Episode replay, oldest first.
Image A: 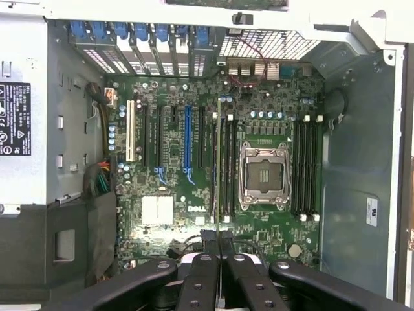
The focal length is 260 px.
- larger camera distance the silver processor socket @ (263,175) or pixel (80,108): silver processor socket @ (263,175)
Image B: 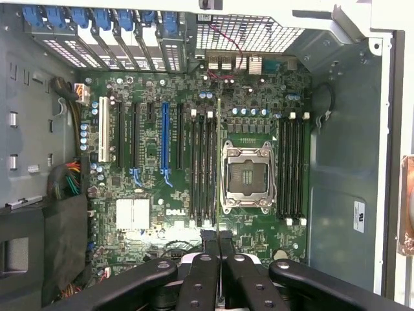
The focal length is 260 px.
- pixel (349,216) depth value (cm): 27.5
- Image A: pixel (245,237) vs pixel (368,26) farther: pixel (245,237)
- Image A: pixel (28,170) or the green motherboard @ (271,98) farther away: green motherboard @ (271,98)
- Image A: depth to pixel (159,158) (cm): 36.7
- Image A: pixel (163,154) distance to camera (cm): 37.5
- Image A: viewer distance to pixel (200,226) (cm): 38.1
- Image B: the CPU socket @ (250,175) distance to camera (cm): 35.9
